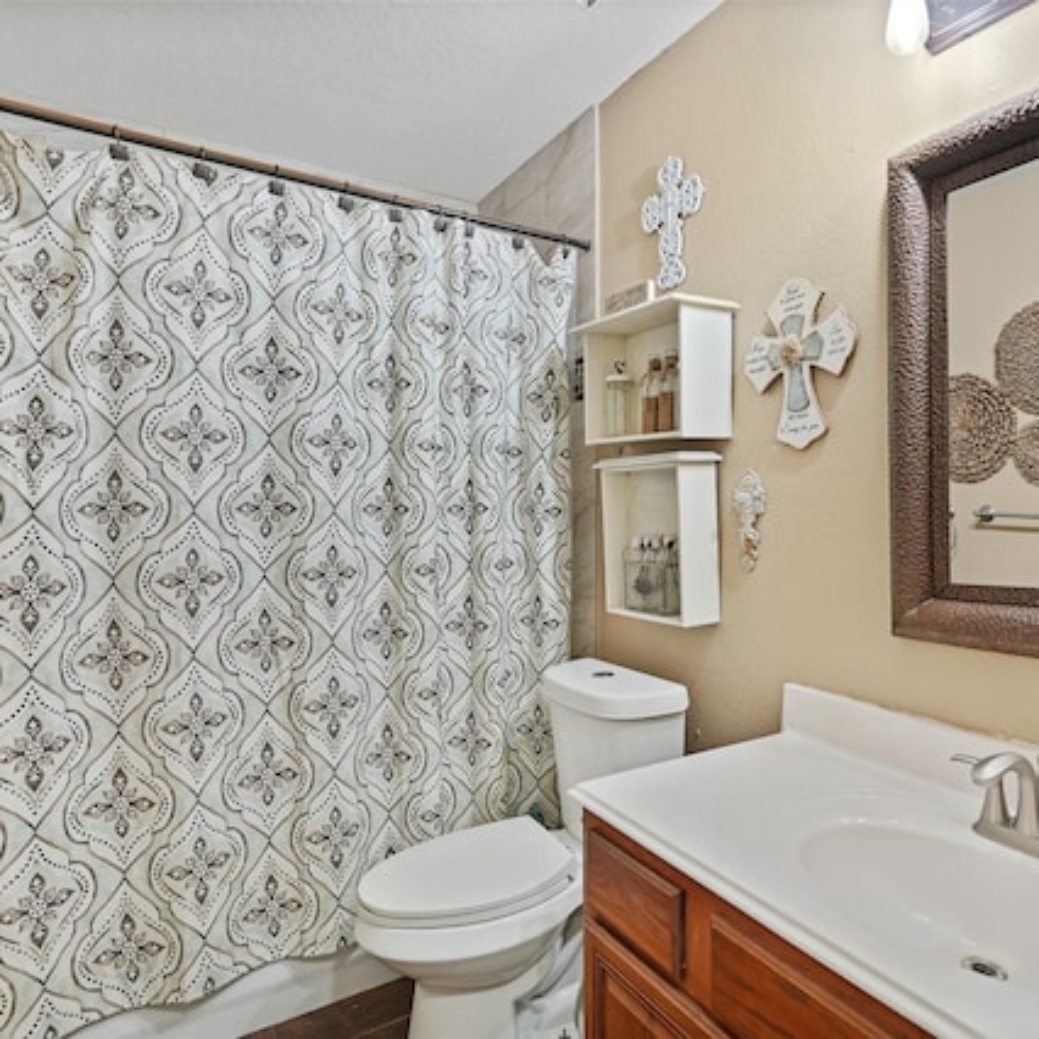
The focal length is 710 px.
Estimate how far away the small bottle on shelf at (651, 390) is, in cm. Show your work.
Edge pixels: (653, 357), (649, 433)
Physical size ≈ 18.5 cm
Apparent size = √((653 - 649)² + (433 - 357)²) = 76 px
Depth = focal length × physical size / apparent size = 710 × 18.5 / 76 = 172.8 cm
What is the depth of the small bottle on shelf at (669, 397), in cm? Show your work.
Edge pixels: (671, 352), (668, 432)
Physical size ≈ 18.7 cm
Apparent size = √((671 - 668)² + (432 - 352)²) = 80 px
Depth = focal length × physical size / apparent size = 710 × 18.7 / 80 = 166.0 cm
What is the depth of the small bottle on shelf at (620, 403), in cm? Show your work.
Edge pixels: (620, 359), (620, 437)
Physical size ≈ 20.2 cm
Apparent size = 437 - 359 = 78 px
Depth = focal length × physical size / apparent size = 710 × 20.2 / 78 = 183.9 cm
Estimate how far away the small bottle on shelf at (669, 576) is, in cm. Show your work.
Edge pixels: (669, 537), (672, 617)
Physical size ≈ 18.9 cm
Apparent size = √((672 - 669)² + (617 - 537)²) = 80 px
Depth = focal length × physical size / apparent size = 710 × 18.9 / 80 = 167.7 cm
